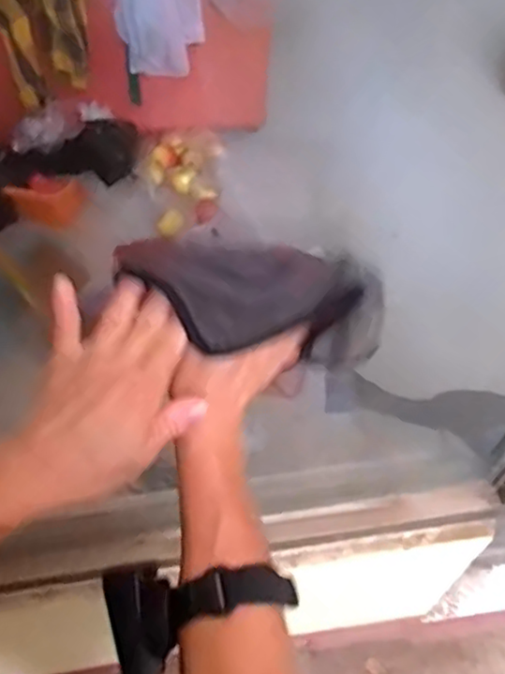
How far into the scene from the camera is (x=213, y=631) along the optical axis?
0.395 m

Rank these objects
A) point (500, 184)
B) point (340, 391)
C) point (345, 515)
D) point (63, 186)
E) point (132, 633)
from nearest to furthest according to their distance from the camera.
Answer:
point (132, 633) → point (345, 515) → point (340, 391) → point (63, 186) → point (500, 184)

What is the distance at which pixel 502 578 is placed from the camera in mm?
1436

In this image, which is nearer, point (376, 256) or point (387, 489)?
point (387, 489)

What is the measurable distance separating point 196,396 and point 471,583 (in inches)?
45.98

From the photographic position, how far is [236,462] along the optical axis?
0.448m

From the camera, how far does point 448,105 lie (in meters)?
2.147

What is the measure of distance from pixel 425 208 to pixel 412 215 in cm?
4.8

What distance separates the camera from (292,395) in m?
1.576

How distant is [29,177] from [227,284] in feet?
4.998

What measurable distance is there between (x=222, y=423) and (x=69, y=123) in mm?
1514

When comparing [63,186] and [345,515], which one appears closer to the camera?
[345,515]

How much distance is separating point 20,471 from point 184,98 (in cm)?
167.5

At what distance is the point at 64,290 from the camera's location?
0.409 meters

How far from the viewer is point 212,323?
42.4cm

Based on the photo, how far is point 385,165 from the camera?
2203 mm

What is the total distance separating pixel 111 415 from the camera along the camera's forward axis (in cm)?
41.0

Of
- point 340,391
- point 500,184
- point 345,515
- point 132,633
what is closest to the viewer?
point 132,633

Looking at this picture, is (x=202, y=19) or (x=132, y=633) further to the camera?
(x=202, y=19)

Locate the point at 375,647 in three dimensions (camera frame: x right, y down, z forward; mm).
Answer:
(261, 653, 1429)

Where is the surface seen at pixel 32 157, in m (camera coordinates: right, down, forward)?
(-0.597, -0.489, 1.761)

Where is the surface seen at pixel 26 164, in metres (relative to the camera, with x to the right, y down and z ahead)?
(-0.611, -0.471, 1.759)

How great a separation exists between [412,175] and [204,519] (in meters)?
1.967
